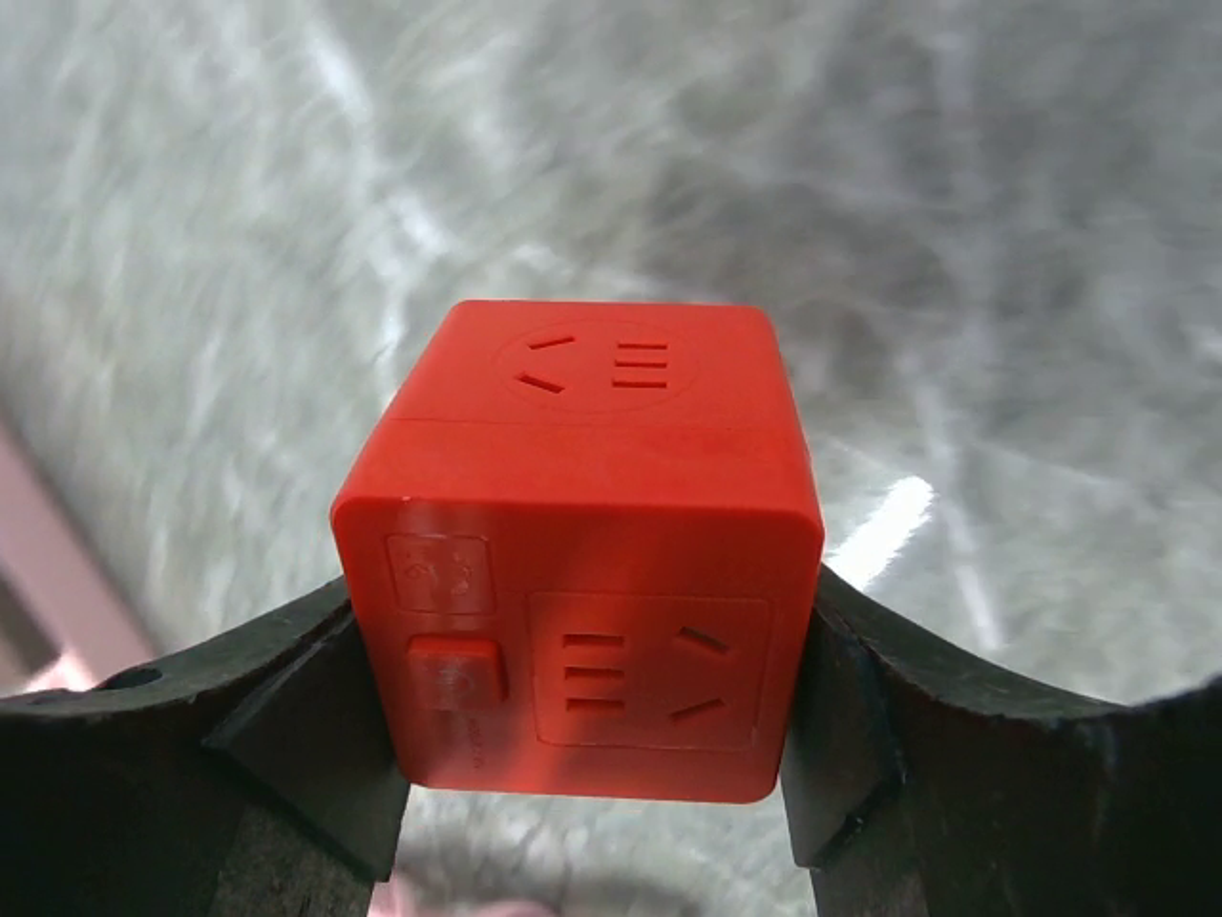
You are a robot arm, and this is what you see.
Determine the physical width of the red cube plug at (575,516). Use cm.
Maybe 5.8 cm.
